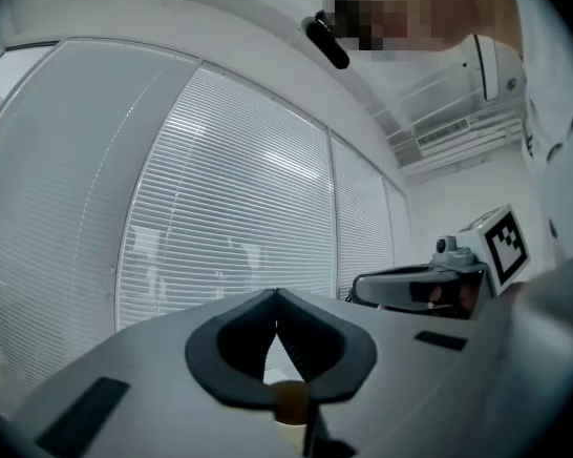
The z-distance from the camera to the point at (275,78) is 94.4cm.
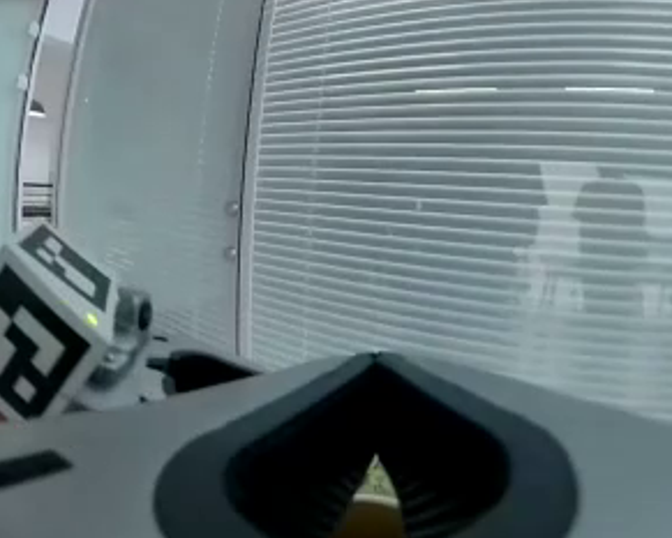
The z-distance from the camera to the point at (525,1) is 39.6cm.
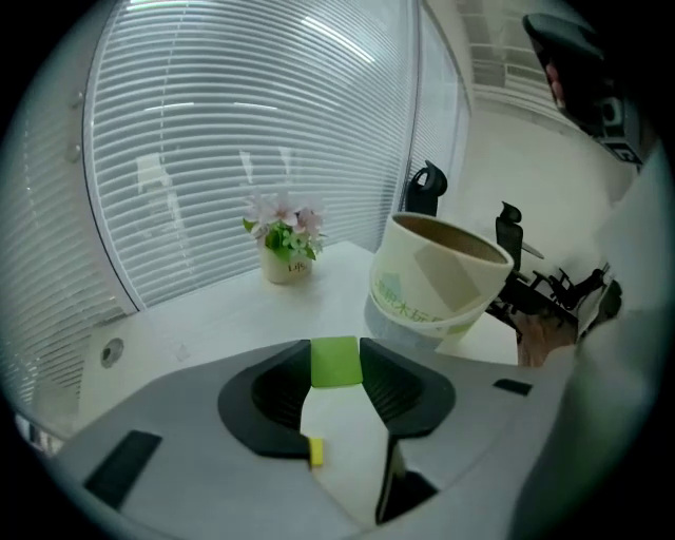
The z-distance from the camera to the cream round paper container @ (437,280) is 14.0cm.
